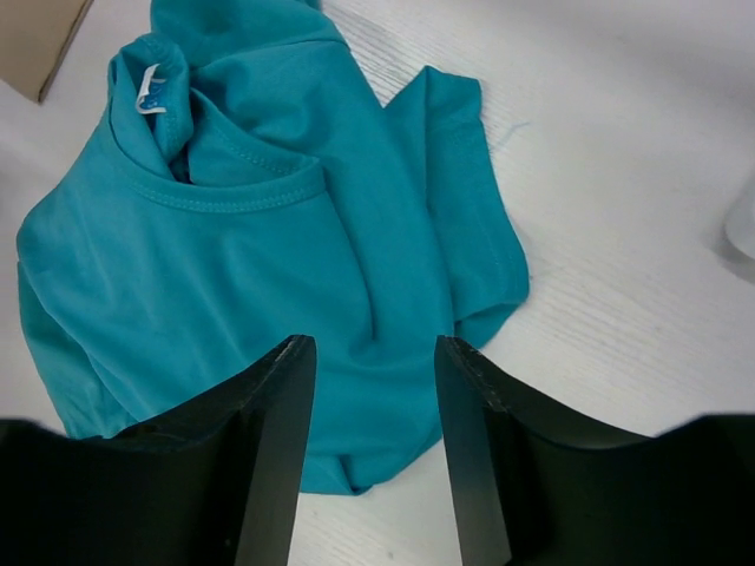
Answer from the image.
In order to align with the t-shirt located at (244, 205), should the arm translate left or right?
Left
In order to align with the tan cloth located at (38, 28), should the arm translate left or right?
Left
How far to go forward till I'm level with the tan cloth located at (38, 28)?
Roughly 10 inches
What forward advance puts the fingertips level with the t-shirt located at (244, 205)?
Roughly 4 inches
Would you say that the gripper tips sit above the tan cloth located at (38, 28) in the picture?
No
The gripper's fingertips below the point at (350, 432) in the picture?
No
